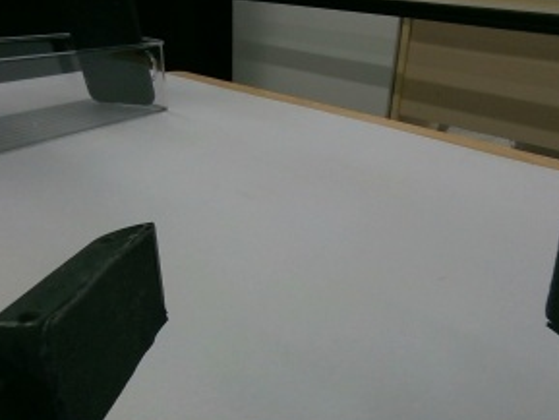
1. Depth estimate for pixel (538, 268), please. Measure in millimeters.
The depth is 235 millimeters.
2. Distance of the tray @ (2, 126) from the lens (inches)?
It's roughly 14 inches from the lens.
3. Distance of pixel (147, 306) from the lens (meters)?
It's 0.09 meters away.
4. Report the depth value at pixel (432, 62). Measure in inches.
About 54 inches.
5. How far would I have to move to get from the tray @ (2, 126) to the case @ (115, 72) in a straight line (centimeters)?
11 centimeters
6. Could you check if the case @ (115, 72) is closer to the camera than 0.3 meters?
No.
